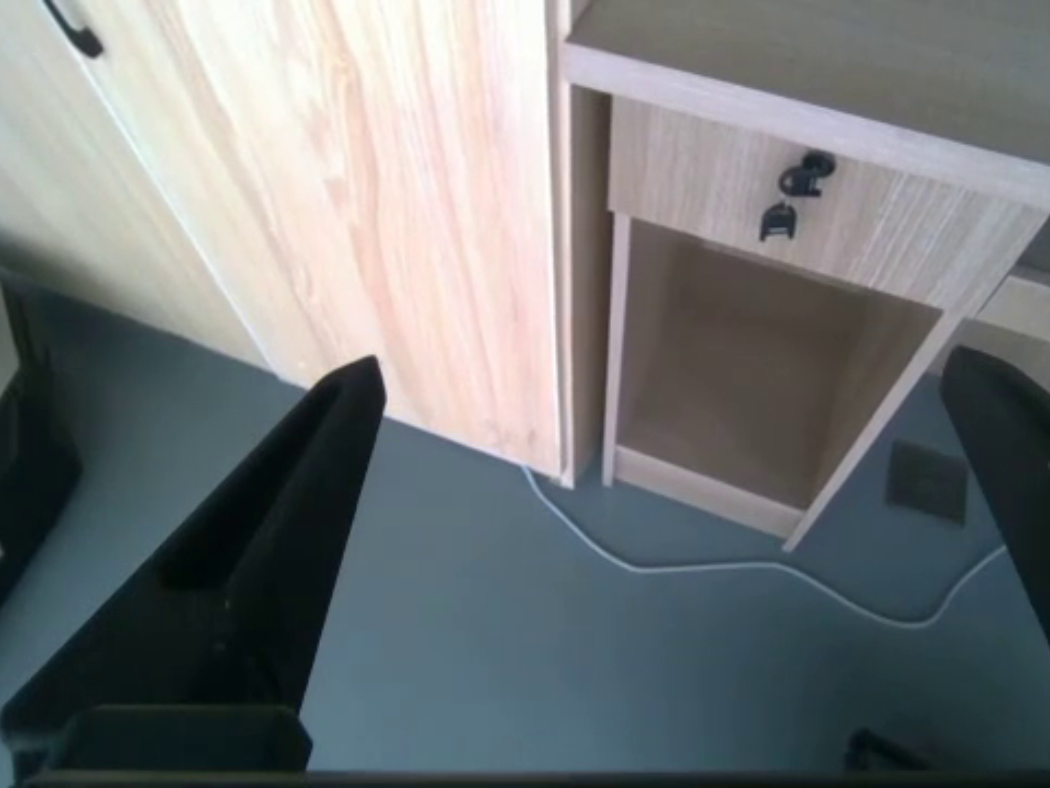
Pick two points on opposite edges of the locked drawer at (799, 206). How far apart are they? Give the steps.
Real span: about 28.2 cm
Opposite edges: (612, 155), (1011, 264)
Span in pixels = sqrt((1011 - 612)^2 + (264 - 155)^2) = 414 px
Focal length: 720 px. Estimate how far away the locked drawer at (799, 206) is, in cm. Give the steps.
Distance = focal length * real span / span in pixels = 720 * 28.2 / 414 = 49.0 cm
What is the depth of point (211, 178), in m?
0.669
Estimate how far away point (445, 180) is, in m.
0.568
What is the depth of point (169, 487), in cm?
104.6
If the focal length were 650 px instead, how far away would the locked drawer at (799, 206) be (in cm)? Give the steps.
Distance = focal length * real span / span in pixels = 650 * 28.2 / 414 = 44.3 cm
